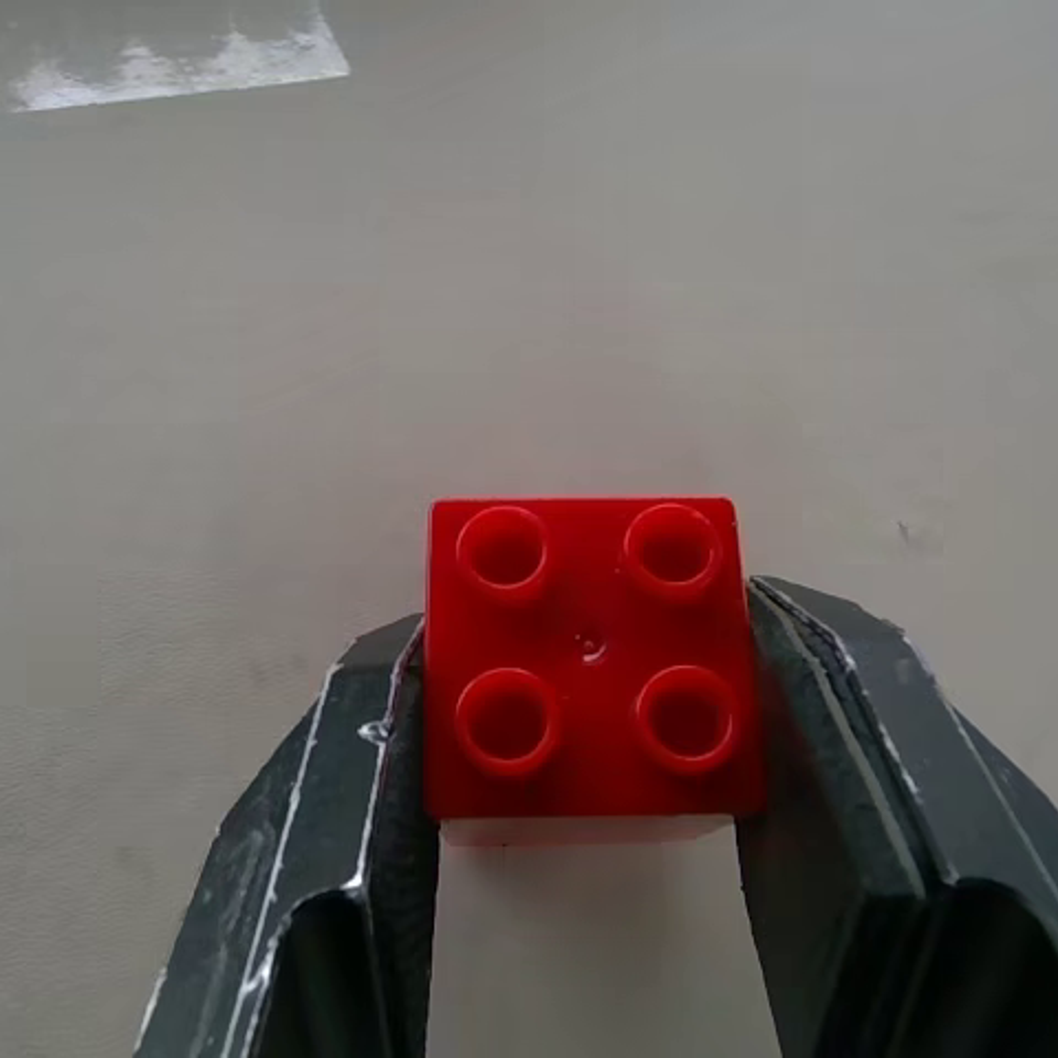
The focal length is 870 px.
Check whether the red toy block measures more than 5 centimeters from side to side. -> no
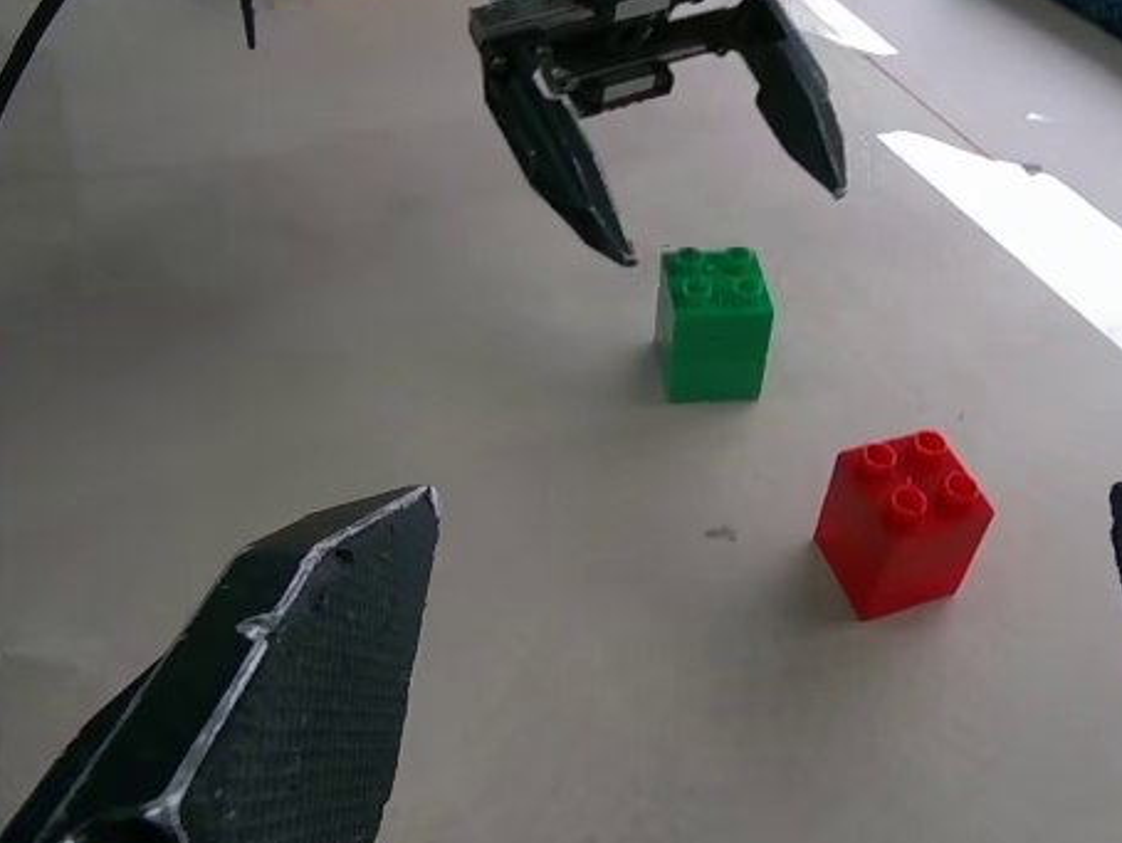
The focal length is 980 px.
Check whether the green cube measures more than 6.1 centimeters from side to side. -> no
